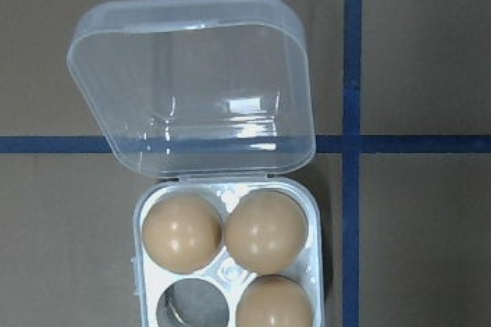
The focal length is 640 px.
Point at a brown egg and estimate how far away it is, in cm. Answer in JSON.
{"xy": [273, 317], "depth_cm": 32.9}
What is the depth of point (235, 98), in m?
0.368
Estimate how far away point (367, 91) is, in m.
0.366
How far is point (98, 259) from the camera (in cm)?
38.6
